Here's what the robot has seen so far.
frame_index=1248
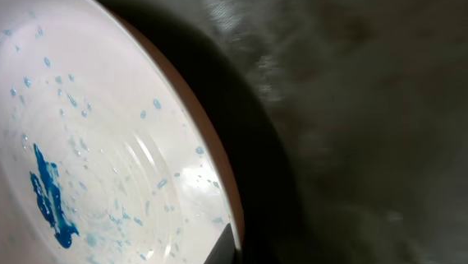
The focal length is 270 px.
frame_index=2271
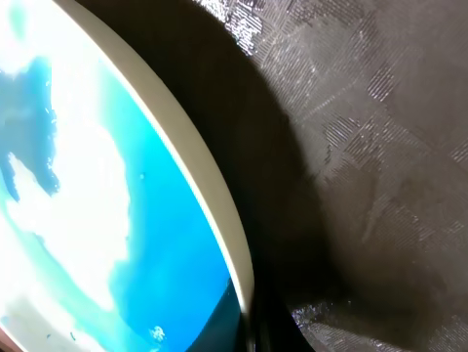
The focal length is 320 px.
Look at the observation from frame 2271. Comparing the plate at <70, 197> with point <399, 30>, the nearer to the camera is point <399, 30>.
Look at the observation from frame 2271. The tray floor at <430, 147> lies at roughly 56 millimetres from the camera.
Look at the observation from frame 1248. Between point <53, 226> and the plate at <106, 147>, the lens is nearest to the plate at <106, 147>.
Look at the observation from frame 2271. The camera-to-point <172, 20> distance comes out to 77 millimetres.
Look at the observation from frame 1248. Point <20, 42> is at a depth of 118 millimetres.
